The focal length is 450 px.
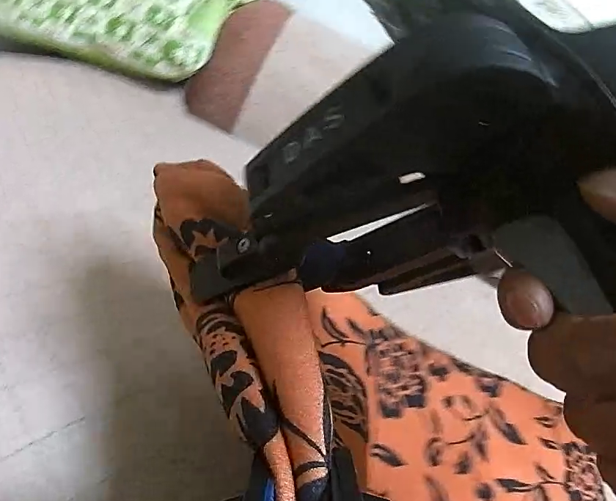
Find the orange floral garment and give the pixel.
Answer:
(451,403)

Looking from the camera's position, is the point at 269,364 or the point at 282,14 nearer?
the point at 269,364

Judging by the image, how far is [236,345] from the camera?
4.64 inches

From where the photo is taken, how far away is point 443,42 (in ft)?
0.239

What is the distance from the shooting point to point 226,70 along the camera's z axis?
0.558 m

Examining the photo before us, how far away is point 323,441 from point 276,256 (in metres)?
0.048

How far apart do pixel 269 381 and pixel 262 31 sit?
1.832 feet

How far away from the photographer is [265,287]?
0.410 feet

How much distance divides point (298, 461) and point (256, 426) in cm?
1.3

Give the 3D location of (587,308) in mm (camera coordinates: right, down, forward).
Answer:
(65, 10, 91)

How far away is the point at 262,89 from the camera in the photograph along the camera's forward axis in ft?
1.883

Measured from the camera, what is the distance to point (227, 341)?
119 mm

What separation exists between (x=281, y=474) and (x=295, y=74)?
56.6 cm

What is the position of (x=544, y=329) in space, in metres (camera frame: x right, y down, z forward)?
(0.057, 0.017, 0.098)

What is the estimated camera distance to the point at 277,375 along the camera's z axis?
0.108 metres

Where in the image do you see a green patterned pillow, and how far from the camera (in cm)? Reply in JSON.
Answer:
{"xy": [92, 6], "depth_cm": 46.4}

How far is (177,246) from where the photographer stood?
143 millimetres
